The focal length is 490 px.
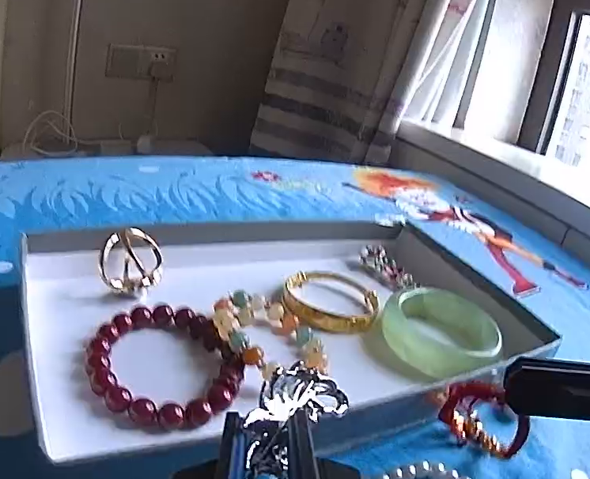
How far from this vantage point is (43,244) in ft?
0.840

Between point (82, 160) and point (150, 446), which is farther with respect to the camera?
point (82, 160)

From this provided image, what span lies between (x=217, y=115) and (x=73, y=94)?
38.8 centimetres

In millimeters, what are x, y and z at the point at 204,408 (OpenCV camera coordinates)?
(-36, 68, 186)

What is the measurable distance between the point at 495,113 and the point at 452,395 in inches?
38.28

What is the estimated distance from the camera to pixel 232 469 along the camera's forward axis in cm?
9.1

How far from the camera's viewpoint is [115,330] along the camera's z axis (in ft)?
0.721

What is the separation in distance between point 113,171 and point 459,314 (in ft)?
1.150

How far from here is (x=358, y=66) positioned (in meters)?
0.991

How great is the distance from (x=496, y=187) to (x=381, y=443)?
1.927 ft

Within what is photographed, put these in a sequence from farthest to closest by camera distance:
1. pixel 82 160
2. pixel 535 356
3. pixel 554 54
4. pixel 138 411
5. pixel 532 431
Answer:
pixel 554 54
pixel 82 160
pixel 535 356
pixel 532 431
pixel 138 411

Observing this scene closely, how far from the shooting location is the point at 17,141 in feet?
3.396

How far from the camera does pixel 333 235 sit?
36.6cm

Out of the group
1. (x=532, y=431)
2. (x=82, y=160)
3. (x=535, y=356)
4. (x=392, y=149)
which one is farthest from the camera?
(x=392, y=149)

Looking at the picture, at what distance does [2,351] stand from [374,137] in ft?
2.477

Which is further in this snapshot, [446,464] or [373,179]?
[373,179]

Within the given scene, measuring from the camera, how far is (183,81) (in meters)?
1.195

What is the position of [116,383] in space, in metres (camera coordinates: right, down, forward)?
(-0.076, 0.060, 0.190)

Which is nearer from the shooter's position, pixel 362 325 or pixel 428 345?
pixel 428 345

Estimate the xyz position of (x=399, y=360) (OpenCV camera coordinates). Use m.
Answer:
(0.060, 0.067, 0.265)

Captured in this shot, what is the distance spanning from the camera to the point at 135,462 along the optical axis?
13.6 cm

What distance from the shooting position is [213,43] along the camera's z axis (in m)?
1.186

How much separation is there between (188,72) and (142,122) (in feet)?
0.576
